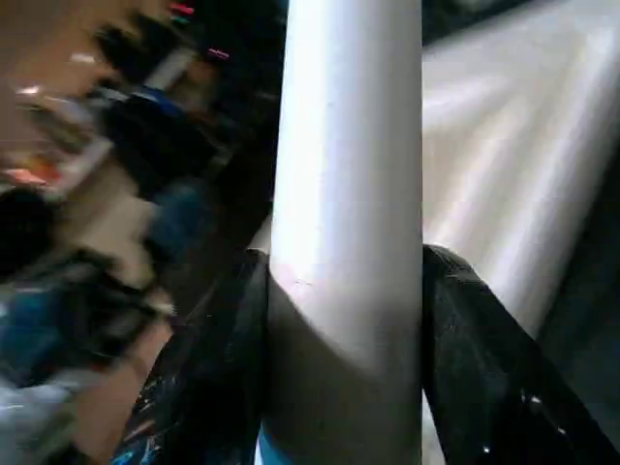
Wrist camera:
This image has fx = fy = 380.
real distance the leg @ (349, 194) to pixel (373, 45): 4 cm
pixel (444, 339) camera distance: 8 cm
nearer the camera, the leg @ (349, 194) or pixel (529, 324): The leg @ (349, 194)
